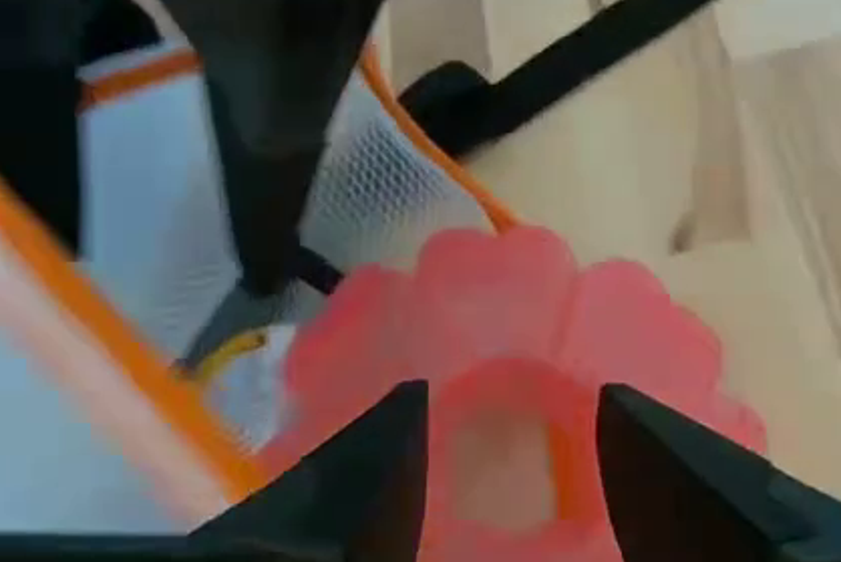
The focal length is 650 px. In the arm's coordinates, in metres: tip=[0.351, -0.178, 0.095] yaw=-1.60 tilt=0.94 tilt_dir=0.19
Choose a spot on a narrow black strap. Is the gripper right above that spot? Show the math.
Narrow black strap: pixel (469, 109)
Spot straight below the gripper: (584, 550)
Offset right in the picture ≈ -0.027 m
Offset up in the picture ≈ 0.177 m
Picture right, in the arm's axes = (cos(yaw), sin(yaw)) = (cos(-1.60), sin(-1.60)) = (-0.029, -1.000)
Picture up, in the arm's axes = (-sin(yaw), cos(yaw)) = (1.000, -0.029)
Move = offset right × picture right + offset up × picture up = -0.027 × (-0.029, -1.000) + 0.177 × (1.000, -0.029) = (0.178, 0.022) m
Target = tip + move = (0.351, -0.178) + (0.178, 0.022) = (0.529, -0.156) m
Distance to move = √(0.178² + 0.022²) = 0.179 m
Lined up (within 0.02 m)? 0.179 ≥ 0.02, so no
